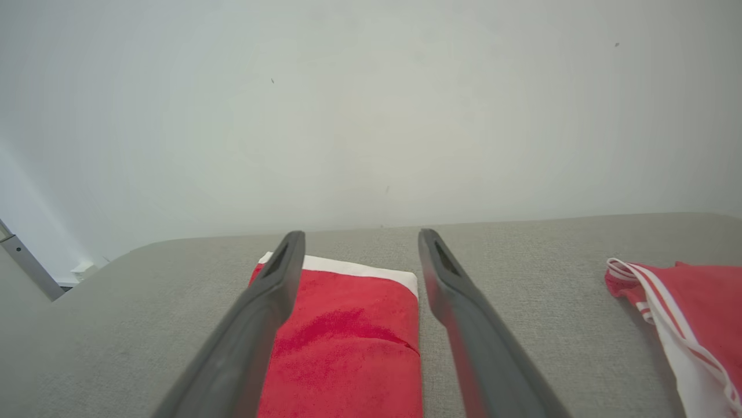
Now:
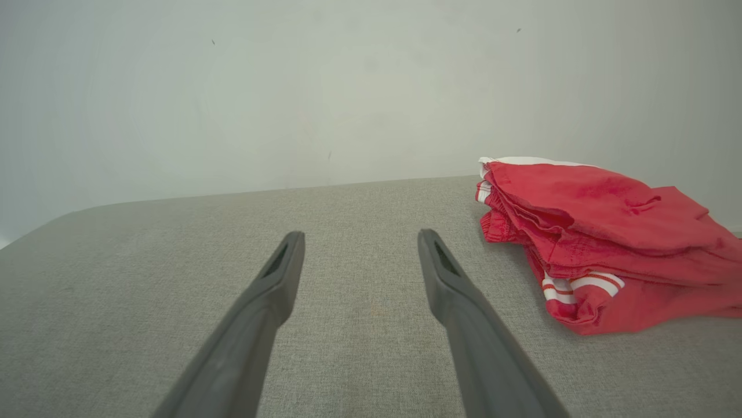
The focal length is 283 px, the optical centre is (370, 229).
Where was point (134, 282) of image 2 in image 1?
[188, 355]
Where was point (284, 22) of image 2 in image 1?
[344, 57]
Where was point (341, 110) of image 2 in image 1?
[402, 144]
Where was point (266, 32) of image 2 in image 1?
[325, 68]
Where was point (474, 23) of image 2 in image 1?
[560, 40]
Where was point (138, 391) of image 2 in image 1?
out of view
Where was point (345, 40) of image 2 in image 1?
[408, 71]
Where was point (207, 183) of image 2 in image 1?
[265, 217]
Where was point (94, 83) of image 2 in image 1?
[164, 125]
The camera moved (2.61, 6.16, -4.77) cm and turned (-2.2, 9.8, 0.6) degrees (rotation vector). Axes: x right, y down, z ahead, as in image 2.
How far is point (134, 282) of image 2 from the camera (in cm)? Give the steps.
Same point in image 1: (188, 355)
Lens distortion: small
Without the rotation = (188, 355) rotated by (2.2, -9.8, -0.6) degrees = (116, 361)
Shift in y = 361 - 282 = 79 px
Pixels from centre = 361 - 229 = 132 px
Depth = (focal length * move down - pixels from centre * move ahead) / shift = (283 * 6.16 - 132 * (-4.77)) / 79 = (1743.28 - (-629.64)) / 79 = 2372.92 / 79 = 30.0 cm
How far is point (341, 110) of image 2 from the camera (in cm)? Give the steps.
Same point in image 1: (402, 144)
Lens distortion: small
Without the rotation = (402, 144) rotated by (2.2, -9.8, -0.6) degrees = (353, 132)
Shift in y = 132 - 110 = 22 px
Pixels from centre = 132 - 229 = -97 px
Depth = (focal length * move down - pixels from centre * move ahead) / shift = (283 * 6.16 - (-97) * (-4.77)) / 22 = (1743.28 - 462.69) / 22 = 1280.59 / 22 = 58.2 cm
